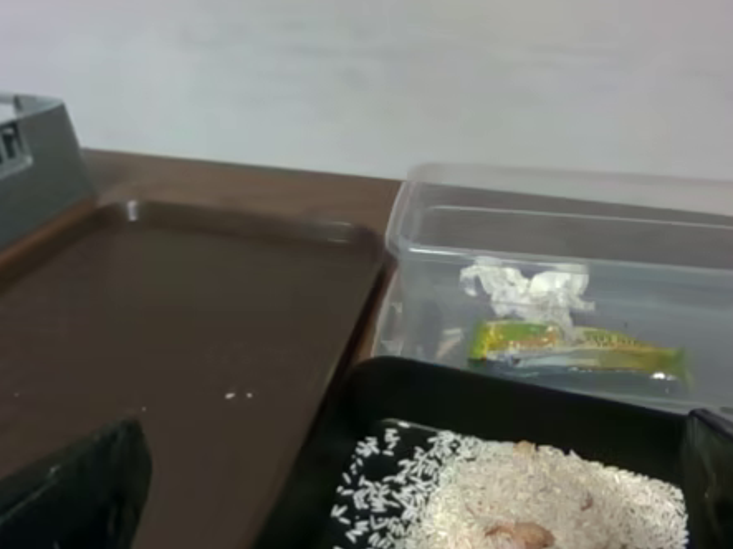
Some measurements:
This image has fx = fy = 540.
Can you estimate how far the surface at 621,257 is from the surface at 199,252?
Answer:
13.8 inches.
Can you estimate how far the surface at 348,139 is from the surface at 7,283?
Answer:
13.8 inches.
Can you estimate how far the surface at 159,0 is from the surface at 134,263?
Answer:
12.3 inches.
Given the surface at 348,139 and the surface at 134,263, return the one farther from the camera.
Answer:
The surface at 348,139.
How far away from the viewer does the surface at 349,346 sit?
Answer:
14.3 inches.
